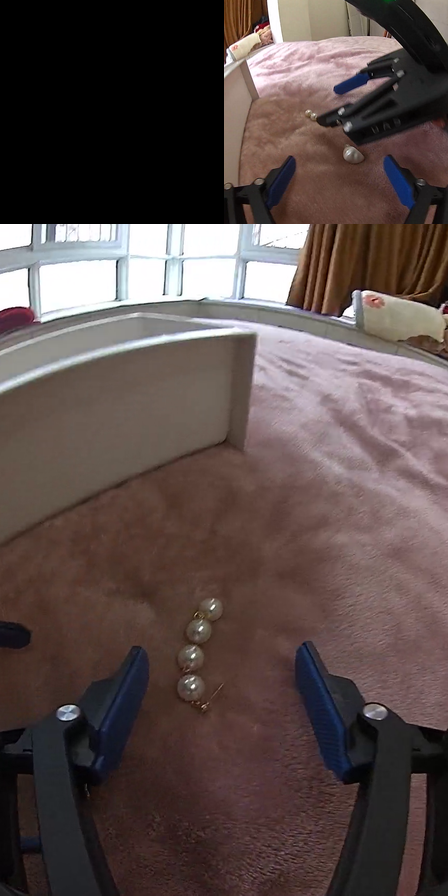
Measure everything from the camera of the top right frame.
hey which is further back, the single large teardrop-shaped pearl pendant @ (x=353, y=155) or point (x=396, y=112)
That's the single large teardrop-shaped pearl pendant @ (x=353, y=155).
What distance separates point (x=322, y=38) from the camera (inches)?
62.2 inches from the camera.
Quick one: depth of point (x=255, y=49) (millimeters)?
1182 millimeters.
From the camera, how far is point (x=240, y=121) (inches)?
That's 6.3 inches.
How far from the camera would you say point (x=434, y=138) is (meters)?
Approximately 0.118 meters.
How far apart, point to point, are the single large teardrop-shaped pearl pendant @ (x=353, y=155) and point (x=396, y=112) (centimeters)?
Estimated: 7.6 centimeters.
